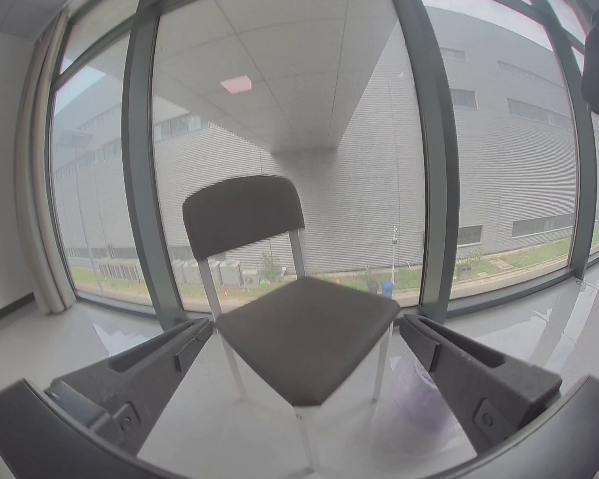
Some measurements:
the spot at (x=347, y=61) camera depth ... 70.9cm
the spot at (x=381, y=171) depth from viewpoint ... 84.5cm
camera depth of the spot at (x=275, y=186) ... 63.6cm
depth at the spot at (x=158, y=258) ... 101.3cm
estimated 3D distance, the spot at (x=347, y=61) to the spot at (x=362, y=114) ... 26.7cm
